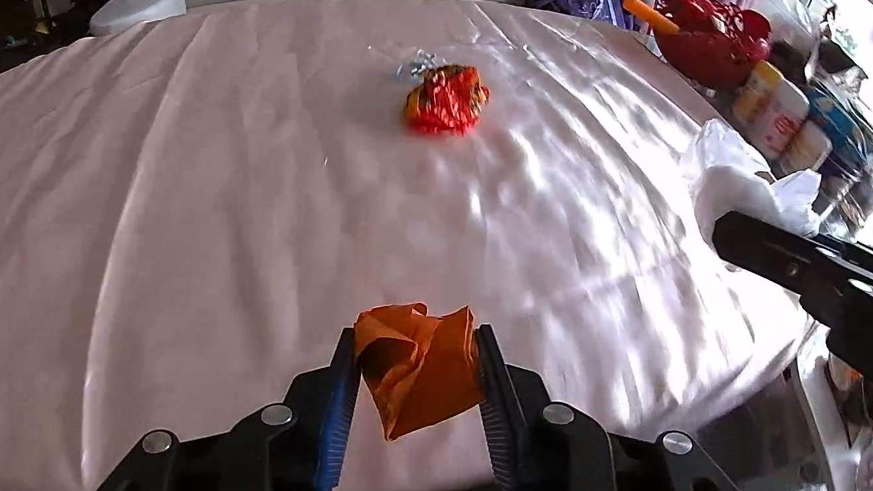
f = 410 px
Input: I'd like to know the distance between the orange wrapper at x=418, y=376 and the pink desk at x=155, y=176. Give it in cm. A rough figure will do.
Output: 23 cm
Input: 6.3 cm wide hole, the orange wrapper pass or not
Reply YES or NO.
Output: YES
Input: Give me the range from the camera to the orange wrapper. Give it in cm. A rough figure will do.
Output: 11 cm
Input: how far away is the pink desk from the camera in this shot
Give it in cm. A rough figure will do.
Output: 23 cm
